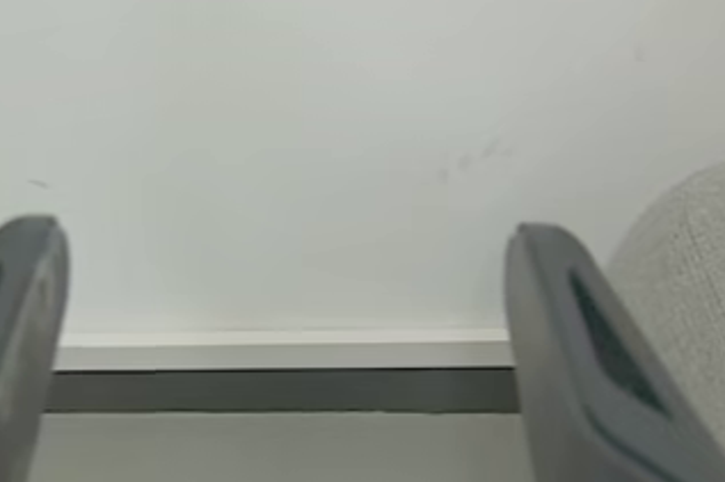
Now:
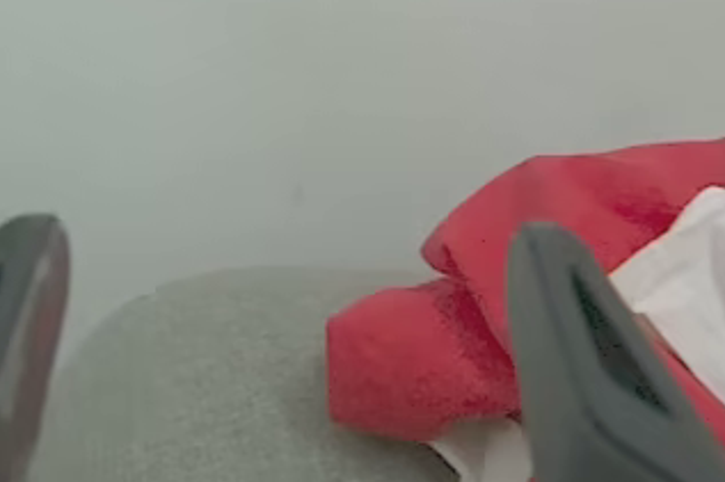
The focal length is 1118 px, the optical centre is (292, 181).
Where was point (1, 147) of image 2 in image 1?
[483, 83]
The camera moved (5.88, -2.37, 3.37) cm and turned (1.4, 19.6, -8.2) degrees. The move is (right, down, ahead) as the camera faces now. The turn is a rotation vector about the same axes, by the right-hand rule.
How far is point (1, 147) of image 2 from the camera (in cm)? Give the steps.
In image 1: (483, 83)
Lens distortion: small
With the camera's turn undone = (483, 83) rotated by (-1.4, -19.6, 8.2) degrees = (108, 111)
Disparity in x = 108 − 1 = 107 px
Pixels from centre = 108 − 292 = -184 px
Depth = (focal length × move right − pixels from centre × move ahead) / disparity = (1118 × 5.88 − (-184) × 3.37) / 107 = (6573.84 − (-620.08)) / 107 = 7193.92 / 107 = 67.2 cm
